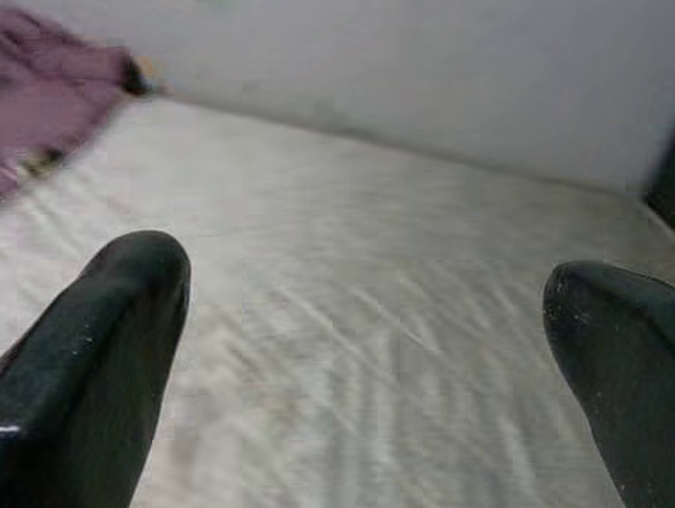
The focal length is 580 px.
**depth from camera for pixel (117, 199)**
The camera is 900 millimeters from pixel (117, 199).

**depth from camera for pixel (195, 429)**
The camera is 555 millimeters from pixel (195, 429).

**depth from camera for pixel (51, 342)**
The camera is 67 millimeters from pixel (51, 342).

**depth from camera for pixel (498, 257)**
The camera is 994 millimeters from pixel (498, 257).

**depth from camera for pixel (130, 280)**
The camera is 80 millimeters from pixel (130, 280).

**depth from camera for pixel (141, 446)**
The camera is 85 millimeters from pixel (141, 446).

